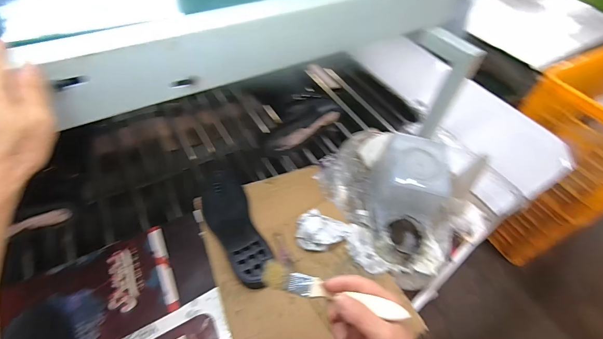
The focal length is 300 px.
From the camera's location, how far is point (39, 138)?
0.883 ft

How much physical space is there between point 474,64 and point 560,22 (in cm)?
148.1

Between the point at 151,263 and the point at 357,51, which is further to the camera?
the point at 357,51

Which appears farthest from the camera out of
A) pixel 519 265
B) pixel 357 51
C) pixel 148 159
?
pixel 519 265

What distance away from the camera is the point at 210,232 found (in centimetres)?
53.3

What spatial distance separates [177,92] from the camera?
1.250ft

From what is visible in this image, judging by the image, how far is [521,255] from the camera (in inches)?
51.35

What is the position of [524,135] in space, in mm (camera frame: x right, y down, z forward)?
(655, -99, 885)

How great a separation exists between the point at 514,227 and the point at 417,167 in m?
1.066

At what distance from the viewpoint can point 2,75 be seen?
0.268 m

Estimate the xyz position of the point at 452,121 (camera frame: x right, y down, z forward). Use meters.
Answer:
(0.538, -0.171, 1.077)

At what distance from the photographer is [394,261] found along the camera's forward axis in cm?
50.9

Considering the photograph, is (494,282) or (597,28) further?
(597,28)

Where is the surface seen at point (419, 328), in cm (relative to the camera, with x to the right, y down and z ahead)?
(17.3, 23.2, 44.2)

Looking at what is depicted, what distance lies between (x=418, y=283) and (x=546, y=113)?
942 millimetres

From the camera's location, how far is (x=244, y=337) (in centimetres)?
43.8

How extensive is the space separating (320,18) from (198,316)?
755 millimetres

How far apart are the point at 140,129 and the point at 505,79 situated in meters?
1.405

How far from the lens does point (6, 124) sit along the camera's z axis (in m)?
0.254

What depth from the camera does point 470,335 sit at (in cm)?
115.5

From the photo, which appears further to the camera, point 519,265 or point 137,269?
point 519,265

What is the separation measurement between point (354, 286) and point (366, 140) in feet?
1.299

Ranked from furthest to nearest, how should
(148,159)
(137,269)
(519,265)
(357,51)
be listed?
(519,265)
(148,159)
(357,51)
(137,269)
